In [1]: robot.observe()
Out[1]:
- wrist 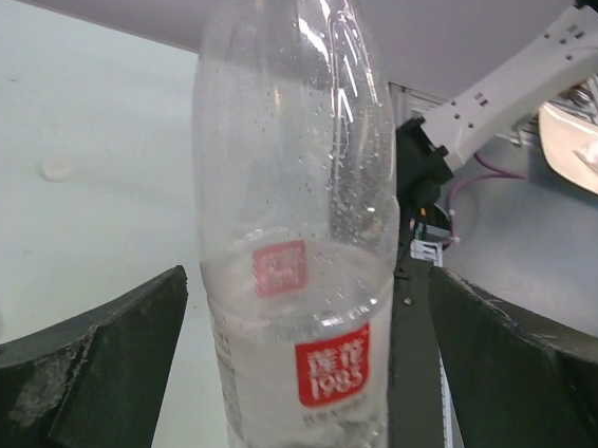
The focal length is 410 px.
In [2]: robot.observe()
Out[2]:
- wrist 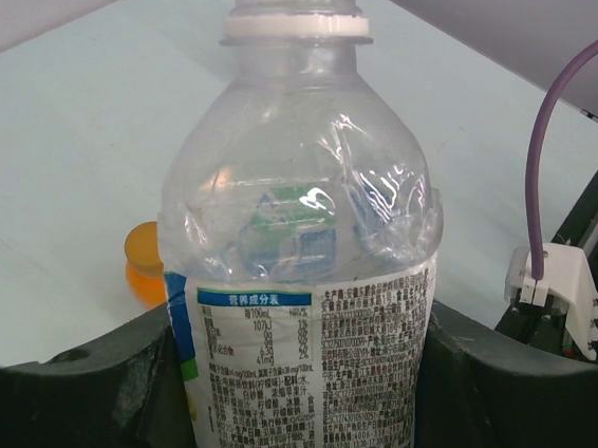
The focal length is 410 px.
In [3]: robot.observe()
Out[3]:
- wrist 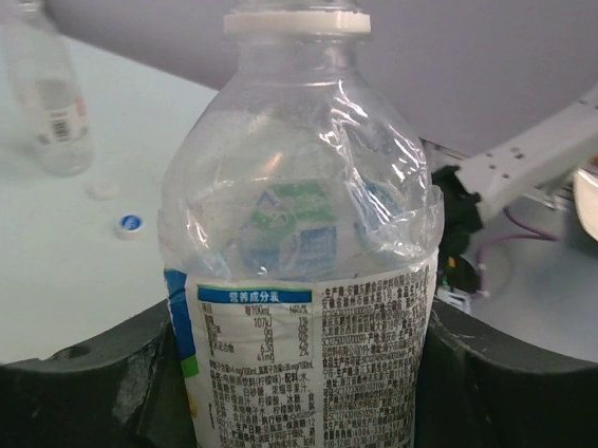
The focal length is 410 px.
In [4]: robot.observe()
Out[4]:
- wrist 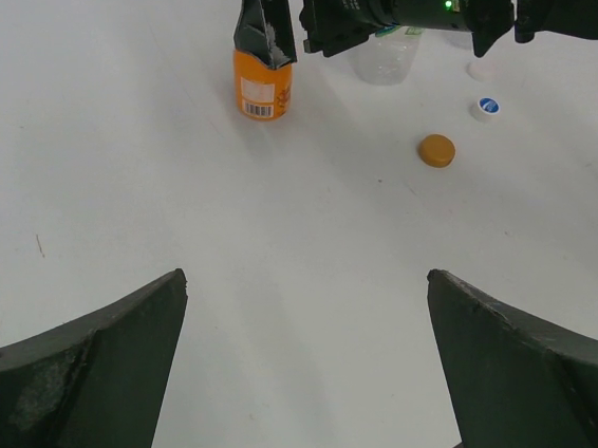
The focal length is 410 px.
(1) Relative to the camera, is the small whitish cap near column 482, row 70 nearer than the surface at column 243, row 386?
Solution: Nope.
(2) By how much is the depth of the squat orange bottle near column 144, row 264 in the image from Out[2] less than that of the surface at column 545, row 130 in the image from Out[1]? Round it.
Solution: 45 cm.
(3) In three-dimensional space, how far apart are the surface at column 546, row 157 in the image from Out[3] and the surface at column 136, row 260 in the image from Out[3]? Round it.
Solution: Approx. 47 cm.
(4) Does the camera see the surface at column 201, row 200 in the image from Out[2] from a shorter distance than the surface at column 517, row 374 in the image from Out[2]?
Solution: Nope.
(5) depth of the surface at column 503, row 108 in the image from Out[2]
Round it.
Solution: Approx. 59 cm.
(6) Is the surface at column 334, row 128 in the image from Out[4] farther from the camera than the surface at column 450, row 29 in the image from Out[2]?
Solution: Nope.
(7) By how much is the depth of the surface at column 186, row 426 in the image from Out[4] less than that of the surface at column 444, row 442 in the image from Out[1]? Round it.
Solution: 10 cm.
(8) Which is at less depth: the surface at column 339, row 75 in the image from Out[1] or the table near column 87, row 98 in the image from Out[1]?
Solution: The surface at column 339, row 75 in the image from Out[1].
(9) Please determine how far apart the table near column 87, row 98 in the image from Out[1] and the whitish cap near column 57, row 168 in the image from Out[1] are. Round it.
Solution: Approx. 13 cm.
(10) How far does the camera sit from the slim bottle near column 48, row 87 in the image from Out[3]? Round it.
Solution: Approx. 45 cm.
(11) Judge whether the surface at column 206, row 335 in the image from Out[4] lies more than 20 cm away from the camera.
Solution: Yep.
